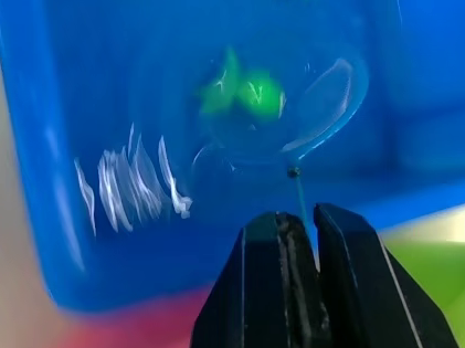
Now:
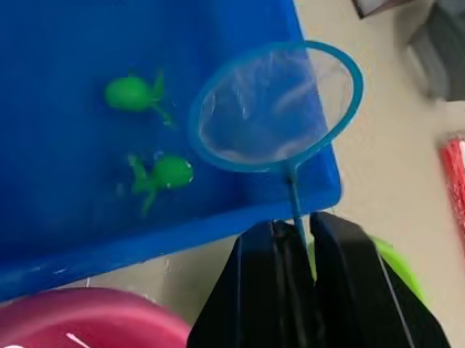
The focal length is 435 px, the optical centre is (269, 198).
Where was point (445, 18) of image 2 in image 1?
out of view
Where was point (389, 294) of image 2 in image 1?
on the gripper
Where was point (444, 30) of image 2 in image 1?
out of view
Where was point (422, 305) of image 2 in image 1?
on the gripper
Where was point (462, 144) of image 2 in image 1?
out of view
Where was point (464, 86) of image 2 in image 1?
out of view
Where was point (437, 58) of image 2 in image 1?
out of view
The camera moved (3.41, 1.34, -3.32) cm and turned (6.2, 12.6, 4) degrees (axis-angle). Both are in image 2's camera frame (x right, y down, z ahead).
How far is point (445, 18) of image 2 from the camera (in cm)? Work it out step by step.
In image 1: out of view, so can't triangulate
Estimated depth: about 44.9 cm
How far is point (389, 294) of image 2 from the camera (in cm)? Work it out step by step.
In image 1: it moves with the camera, so can't triangulate
Estimated depth: about 6.5 cm
